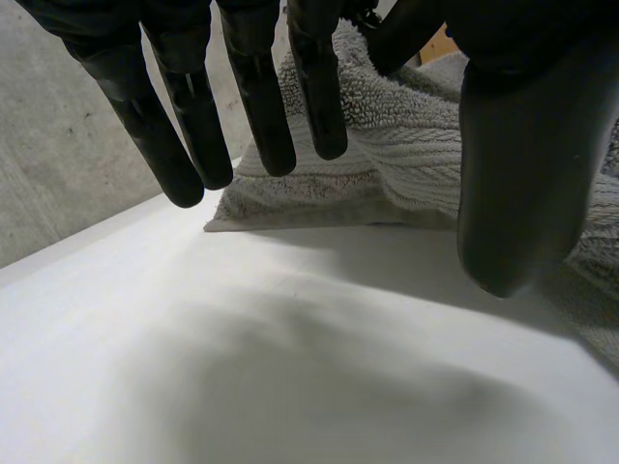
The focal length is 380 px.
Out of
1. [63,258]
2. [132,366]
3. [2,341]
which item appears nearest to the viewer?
[132,366]

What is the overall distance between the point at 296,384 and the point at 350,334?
34 millimetres

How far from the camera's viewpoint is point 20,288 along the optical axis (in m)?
0.417

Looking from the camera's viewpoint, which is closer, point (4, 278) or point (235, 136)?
point (4, 278)

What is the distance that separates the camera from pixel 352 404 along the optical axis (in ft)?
0.454

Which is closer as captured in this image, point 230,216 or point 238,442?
point 238,442

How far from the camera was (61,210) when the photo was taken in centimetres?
60.7

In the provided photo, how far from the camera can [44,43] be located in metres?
0.578

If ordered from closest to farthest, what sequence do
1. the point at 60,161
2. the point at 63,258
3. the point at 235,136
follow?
the point at 63,258 < the point at 60,161 < the point at 235,136

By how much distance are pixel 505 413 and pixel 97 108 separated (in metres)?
0.718

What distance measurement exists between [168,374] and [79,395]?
5.0 cm

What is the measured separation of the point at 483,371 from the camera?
136mm

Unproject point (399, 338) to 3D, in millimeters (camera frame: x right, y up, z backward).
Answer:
(39, -45, -163)

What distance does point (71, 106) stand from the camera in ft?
1.992

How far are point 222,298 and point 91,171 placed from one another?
1.708 feet

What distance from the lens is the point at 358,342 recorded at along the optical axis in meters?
0.169

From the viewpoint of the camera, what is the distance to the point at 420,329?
166 mm

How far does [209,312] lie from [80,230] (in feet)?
1.677

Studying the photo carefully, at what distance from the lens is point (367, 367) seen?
15.3 centimetres

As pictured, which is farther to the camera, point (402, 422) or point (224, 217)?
point (224, 217)

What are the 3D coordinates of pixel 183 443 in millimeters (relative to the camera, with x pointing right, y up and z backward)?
(-49, -80, -144)

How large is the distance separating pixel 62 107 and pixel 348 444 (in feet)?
2.239

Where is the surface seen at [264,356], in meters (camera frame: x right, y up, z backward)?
(-0.022, -0.057, -0.179)
